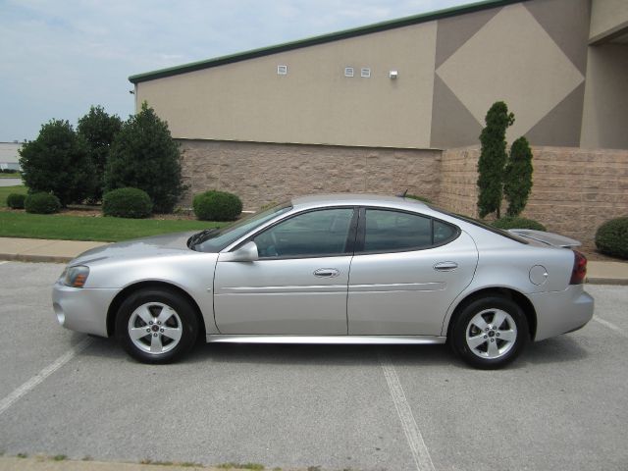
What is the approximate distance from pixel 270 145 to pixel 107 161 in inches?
192

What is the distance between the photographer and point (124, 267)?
472 cm

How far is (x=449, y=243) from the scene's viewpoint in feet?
16.0

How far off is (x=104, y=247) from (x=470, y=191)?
10.2 meters

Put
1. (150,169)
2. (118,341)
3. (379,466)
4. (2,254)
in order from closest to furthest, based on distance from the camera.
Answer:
1. (379,466)
2. (118,341)
3. (2,254)
4. (150,169)

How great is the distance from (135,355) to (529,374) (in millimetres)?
3430

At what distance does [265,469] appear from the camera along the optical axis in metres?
3.20

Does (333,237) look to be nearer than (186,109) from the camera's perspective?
Yes

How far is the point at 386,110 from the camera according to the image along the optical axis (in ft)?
55.9

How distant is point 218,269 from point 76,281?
1.26 meters

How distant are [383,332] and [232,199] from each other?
10732 millimetres

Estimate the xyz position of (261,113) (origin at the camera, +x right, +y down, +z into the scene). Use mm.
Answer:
(-1625, -3782, 17000)

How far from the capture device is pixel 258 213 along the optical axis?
5703 mm

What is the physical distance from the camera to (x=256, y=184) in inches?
679

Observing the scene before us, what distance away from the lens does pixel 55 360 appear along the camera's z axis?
4828mm

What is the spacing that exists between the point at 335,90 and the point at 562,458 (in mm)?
14826

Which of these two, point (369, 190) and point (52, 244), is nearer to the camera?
point (52, 244)

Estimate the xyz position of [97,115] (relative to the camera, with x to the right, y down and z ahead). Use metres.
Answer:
(-7.23, -4.02, 18.34)

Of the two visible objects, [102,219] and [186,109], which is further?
[186,109]

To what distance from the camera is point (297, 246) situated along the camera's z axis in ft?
15.9

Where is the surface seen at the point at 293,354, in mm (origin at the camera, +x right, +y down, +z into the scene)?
(-188, 1117, 5145)

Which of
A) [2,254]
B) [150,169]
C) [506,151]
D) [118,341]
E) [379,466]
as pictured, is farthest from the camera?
[150,169]

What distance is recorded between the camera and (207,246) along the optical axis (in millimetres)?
4996
